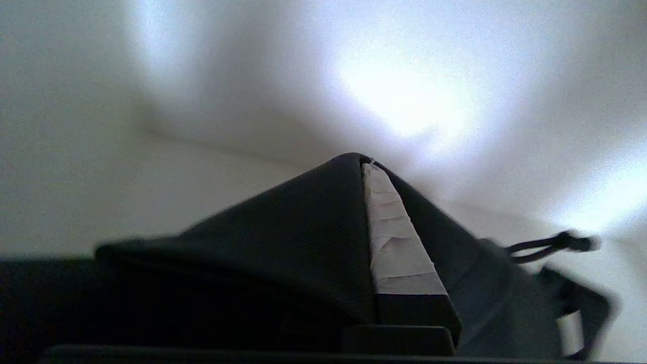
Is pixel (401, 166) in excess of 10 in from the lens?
yes

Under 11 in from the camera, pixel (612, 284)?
no

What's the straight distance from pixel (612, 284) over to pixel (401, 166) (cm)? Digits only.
33.0

